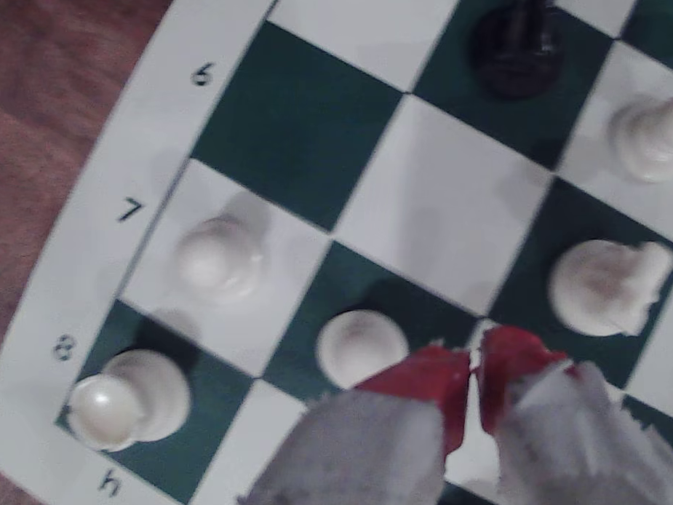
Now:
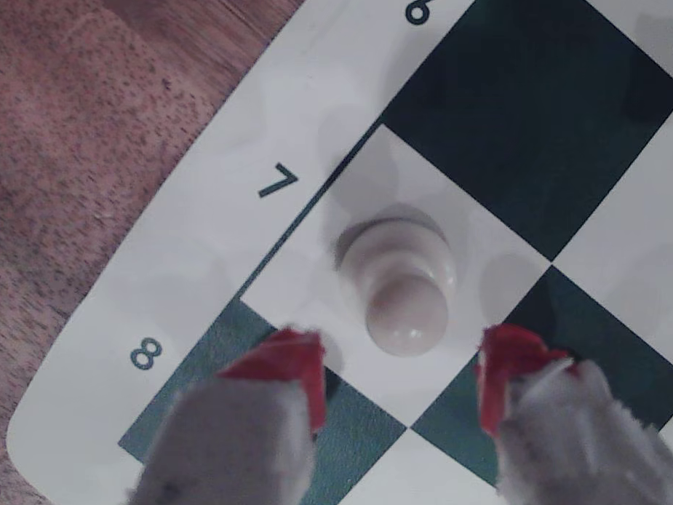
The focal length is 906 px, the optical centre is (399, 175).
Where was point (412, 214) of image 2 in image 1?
[225, 217]
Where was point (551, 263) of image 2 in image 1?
[329, 236]
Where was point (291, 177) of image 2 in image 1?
[138, 205]
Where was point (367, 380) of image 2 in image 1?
[217, 343]
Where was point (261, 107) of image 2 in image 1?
[111, 161]
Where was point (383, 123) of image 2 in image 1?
[193, 157]
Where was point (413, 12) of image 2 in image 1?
[198, 77]
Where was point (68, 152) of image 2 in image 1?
out of view
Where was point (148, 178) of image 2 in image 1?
[46, 223]
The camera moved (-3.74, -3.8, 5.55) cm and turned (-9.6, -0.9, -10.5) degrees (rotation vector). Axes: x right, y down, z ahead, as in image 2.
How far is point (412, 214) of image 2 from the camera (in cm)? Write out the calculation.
Same point in image 1: (225, 217)
Lens distortion: small
With the camera's turn undone = (225, 217) rotated by (9.6, 0.9, 10.5) degrees = (247, 34)
Parallax in y = 34 − 214 = -180 px
Pixels from centre = 34 − 175 = -141 px
Depth = (focal length × move down − pixels from centre × move ahead) ÷ parallax = (906 × (-3.8) − (-141) × 5.55) ÷ (-180) = (-3442.8 − (-782.55)) ÷ (-180) = -2660.25 ÷ (-180) = 14.8 cm
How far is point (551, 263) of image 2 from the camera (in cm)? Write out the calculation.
Same point in image 1: (329, 236)
Lens distortion: small
With the camera's turn undone = (329, 236) rotated by (9.6, 0.9, 10.5) degrees = (347, 72)
Parallax in x = 347 − 551 = -204 px
Pixels from centre = 347 − 399 = -52 px
Depth = (focal length × move right − pixels from centre × move ahead) ÷ parallax = (906 × (-3.74) − (-52) × 5.55) ÷ (-204) = (-3388.44 − (-288.6)) ÷ (-204) = -3099.84 ÷ (-204) = 15.2 cm
